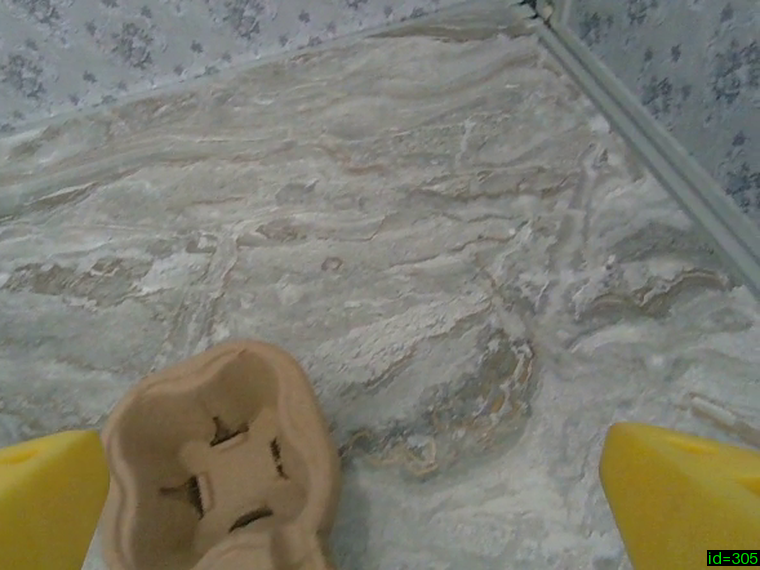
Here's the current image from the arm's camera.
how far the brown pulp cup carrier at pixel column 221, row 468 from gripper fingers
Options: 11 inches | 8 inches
8 inches
